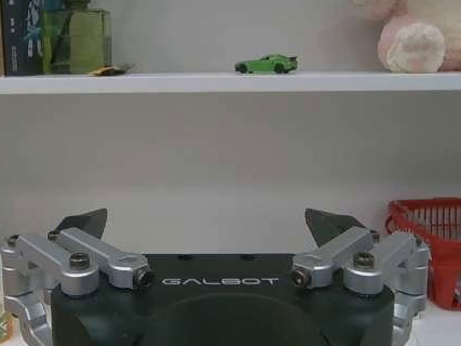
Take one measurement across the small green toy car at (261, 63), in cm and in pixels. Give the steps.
True size: about 8.0 cm
Edge pixels: (235, 63), (297, 63)
Apparent size = 297 - 235 = 62 px
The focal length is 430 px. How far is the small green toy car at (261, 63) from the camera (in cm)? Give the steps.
Distance = focal length * true size / apparent size = 430 * 8.0 / 62 = 55.5 cm
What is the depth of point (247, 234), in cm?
76.1
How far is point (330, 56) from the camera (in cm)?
71.9
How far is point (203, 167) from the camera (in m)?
0.74
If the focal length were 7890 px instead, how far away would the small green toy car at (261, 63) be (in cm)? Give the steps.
Distance = focal length * true size / apparent size = 7890 * 8.0 / 62 = 1018.1 cm
